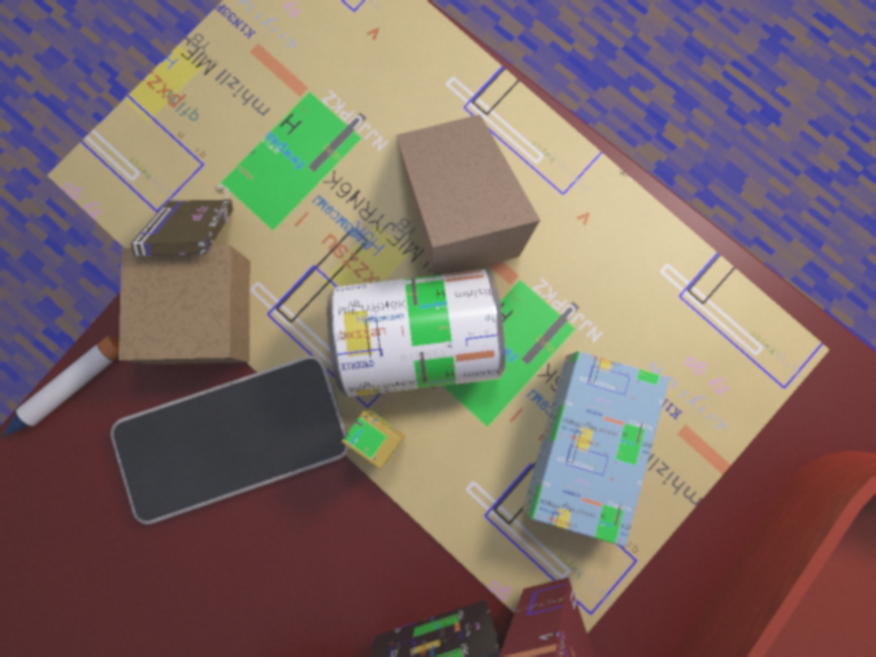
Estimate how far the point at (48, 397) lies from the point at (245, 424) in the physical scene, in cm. 13.8 cm
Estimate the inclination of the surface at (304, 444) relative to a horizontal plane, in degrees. 0°
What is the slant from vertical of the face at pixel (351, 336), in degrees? 89°
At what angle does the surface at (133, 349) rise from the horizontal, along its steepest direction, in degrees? 0°
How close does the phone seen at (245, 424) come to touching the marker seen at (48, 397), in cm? 3.6 cm
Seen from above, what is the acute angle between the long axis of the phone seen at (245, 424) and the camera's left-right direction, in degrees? 19°
